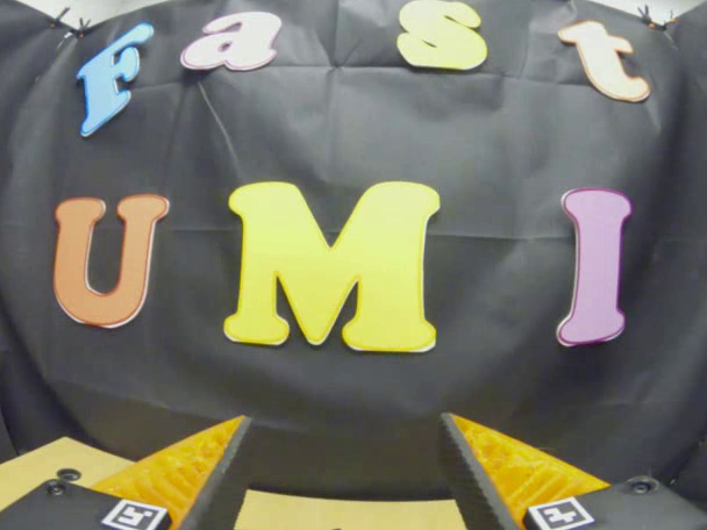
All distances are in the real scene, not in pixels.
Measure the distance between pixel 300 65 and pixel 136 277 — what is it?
585 mm

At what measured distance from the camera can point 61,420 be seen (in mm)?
564

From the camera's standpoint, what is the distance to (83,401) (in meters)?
0.584

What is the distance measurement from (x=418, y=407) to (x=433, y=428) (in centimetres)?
6.0

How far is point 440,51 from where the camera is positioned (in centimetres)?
67.0

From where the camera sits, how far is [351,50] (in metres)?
0.677

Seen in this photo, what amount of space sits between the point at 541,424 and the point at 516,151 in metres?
0.597

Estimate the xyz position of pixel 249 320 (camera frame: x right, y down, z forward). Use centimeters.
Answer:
(-17.9, 10.8, 62.1)

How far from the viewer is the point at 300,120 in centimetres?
64.9

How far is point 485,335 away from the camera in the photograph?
0.589 m

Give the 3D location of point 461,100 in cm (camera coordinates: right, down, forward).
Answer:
(20.9, -36.2, 64.3)

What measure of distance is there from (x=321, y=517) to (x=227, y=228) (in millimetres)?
622

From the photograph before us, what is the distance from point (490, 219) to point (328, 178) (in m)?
0.289

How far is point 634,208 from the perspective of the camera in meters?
0.605

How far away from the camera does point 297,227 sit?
0.624 meters

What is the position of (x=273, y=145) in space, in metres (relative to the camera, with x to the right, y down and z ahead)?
(-0.146, -0.250, 0.650)

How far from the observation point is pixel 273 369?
2.009 ft

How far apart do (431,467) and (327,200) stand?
0.593m
